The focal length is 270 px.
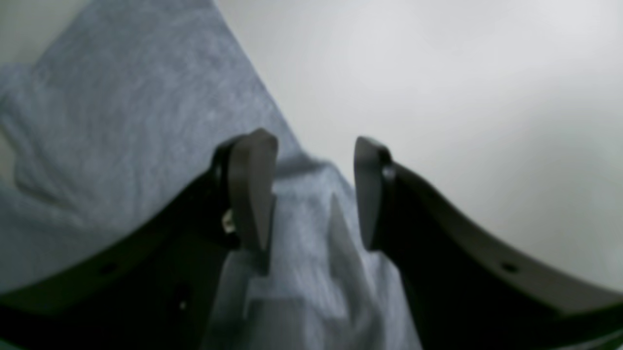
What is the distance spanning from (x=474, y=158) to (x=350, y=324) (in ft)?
0.435

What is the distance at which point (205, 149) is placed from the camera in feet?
0.596

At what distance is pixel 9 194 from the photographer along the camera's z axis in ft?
0.622

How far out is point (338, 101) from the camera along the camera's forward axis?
17.4cm

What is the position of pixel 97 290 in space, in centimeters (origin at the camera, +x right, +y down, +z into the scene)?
(-3.8, 2.0, 4.7)

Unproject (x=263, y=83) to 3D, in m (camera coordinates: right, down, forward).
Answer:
(-0.032, -0.061, 0.178)

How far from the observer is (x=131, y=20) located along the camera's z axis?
0.181 metres

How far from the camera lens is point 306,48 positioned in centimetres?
17.5

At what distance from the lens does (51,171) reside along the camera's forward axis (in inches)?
7.34

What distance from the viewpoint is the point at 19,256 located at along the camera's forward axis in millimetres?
190

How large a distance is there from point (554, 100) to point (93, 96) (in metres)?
0.303

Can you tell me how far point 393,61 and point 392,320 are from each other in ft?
0.543

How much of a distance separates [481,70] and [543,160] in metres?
0.068

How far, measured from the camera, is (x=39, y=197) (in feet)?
0.617

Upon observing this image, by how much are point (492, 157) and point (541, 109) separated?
0.042m

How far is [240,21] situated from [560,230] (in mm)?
246

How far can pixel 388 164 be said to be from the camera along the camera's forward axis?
0.088 meters

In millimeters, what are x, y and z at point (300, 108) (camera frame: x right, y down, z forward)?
(-8, -44, 176)
